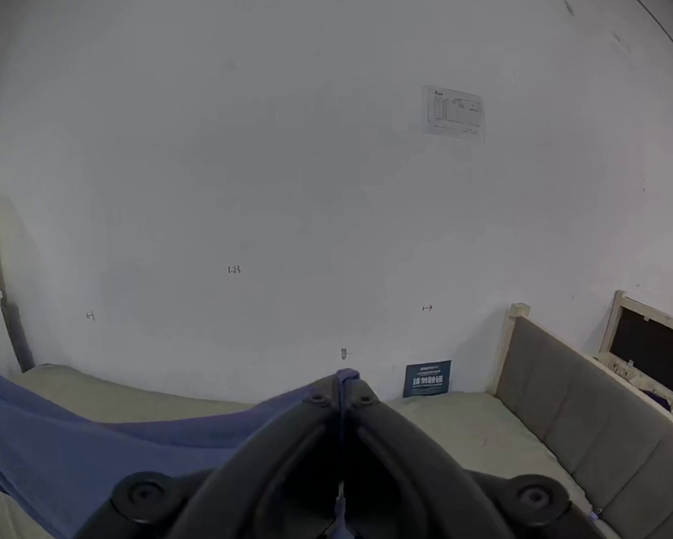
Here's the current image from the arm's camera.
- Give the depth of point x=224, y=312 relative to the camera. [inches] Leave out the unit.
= 32.6
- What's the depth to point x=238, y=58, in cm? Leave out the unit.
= 65.5
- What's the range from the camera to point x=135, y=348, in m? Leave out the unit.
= 0.834
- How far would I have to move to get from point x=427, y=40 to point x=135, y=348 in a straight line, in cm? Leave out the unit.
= 145.1
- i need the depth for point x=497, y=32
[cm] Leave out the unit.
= 64.7
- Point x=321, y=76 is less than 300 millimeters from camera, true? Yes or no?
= No
